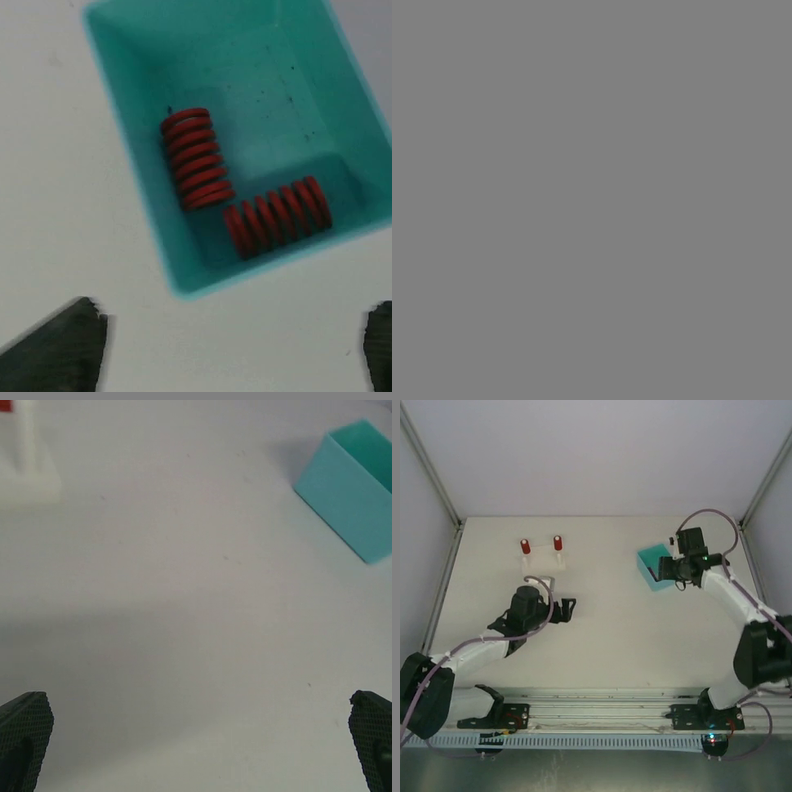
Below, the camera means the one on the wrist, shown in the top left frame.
**Which of the spot at pixel column 121, row 55 and the spot at pixel column 2, row 230 is at the front, depth-wise?**
the spot at pixel column 121, row 55

**Measure how far the teal bin at column 355, row 123 and the spot at pixel column 205, row 161 are from each other.**
7.8 cm

**Can you estimate how far the spot at pixel column 129, row 196 is from the spot at pixel column 2, row 230?**
8.2 cm

**Please identify which of the teal bin at column 355, row 123 and the spot at pixel column 42, row 146 is nearest the camera.**
the teal bin at column 355, row 123

**How much extra distance from the camera does the spot at pixel column 251, row 139 have compared with the spot at pixel column 99, row 324?**
14.8 cm

